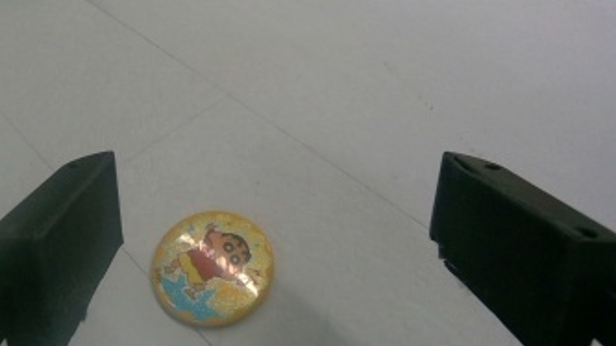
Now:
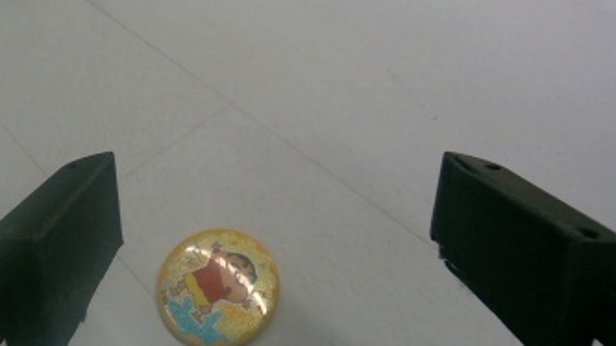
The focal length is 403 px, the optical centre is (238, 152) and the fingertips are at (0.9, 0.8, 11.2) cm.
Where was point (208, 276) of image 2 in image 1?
[202, 255]
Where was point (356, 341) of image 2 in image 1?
[351, 319]
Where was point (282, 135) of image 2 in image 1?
[278, 124]
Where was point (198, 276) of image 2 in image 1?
[192, 255]
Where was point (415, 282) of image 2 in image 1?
[411, 263]
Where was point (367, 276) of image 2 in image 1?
[362, 257]
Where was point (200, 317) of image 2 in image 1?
[193, 294]
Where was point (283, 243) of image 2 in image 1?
[278, 225]
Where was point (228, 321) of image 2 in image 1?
[221, 297]
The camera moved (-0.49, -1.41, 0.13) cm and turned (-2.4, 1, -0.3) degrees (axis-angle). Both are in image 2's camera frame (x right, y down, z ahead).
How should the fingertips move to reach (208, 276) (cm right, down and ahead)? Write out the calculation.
Match in image 1: (202, 255)
Lens distortion: small
Corrected for the turn = (202, 255) rotated by (2.4, -1, 0.3) degrees = (195, 237)
Parallax in y = 237 - 276 = -39 px
Pixels from centre = 237 - 152 = 85 px
Depth = (focal length * move down - pixels from centre * move ahead) / parallax = (403 * (-1.41) - 85 * 0.13) / (-39) = (-568.23 - 11.05) / (-39) = -579.28 / (-39) = 14.9 cm
Right of the camera = (x - centre x) * depth / focal length = (208 - 238) * 14.9 / 403 = -1.1 cm
Down from the camera = (y - centre y) * depth / focal length = (276 - 152) * 14.9 / 403 = 4.6 cm
Offset = (right, down, depth) - fingertips = (-1.1, 4.6, 14.9) - (0.9, 0.8, 11.2) = (-2.0, 3.8, 3.7) cm
Between the fingers? no
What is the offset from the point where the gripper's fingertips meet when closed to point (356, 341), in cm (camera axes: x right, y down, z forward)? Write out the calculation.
Match in image 1: (351, 319)
Lens distortion: small
Corrected for the turn = (351, 319) rotated by (2.4, -1, 0.3) degrees = (341, 299)
Parallax in y = 299 - 341 = -42 px
Pixels from centre = 299 - 152 = 147 px
Depth = (focal length * move down - pixels from centre * move ahead) / parallax = (403 * (-1.41) - 147 * 0.13) / (-42) = (-568.23 - 19.11) / (-42) = -587.34 / (-42) = 14.0 cm
Right of the camera = (x - centre x) * depth / focal length = (356 - 238) * 14.0 / 403 = 4.1 cm
Down from the camera = (y - centre y) * depth / focal length = (341 - 152) * 14.0 / 403 = 6.6 cm
Offset = (right, down, depth) - fingertips = (4.1, 6.6, 14.0) - (0.9, 0.8, 11.2) = (3.2, 5.8, 2.8) cm
Between the fingers? no
